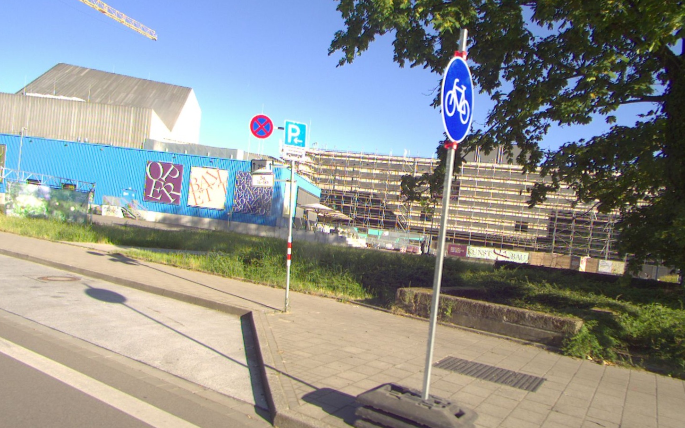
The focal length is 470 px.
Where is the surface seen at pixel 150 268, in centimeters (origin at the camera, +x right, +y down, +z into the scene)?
(-503, 140, 1245)

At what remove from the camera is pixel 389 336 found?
22.8 ft

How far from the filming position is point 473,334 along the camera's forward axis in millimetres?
7609

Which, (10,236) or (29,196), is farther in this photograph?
(29,196)

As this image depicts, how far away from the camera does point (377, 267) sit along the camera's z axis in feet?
44.1

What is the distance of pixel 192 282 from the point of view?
10740 millimetres

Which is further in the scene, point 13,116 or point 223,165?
point 13,116

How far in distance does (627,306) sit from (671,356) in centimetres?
363

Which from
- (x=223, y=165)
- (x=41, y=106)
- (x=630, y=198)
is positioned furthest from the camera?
(x=41, y=106)

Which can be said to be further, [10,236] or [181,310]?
[10,236]

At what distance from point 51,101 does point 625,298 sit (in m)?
88.3

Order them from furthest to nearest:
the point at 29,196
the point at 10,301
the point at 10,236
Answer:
the point at 29,196, the point at 10,236, the point at 10,301

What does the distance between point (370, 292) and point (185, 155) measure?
47.8m

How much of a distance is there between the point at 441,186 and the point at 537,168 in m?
3.01

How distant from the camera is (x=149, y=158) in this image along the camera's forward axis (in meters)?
55.0

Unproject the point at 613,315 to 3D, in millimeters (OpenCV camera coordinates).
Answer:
(4946, 1774, 8130)

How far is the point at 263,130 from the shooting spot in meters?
8.36

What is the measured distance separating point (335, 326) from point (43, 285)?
6107mm

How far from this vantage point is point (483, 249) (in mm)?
78305

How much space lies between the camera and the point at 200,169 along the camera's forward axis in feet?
177

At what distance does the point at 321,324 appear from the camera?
24.5 ft

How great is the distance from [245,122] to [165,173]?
49831 millimetres

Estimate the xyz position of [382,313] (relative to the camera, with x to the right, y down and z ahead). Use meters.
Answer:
(0.77, 1.86, 8.91)
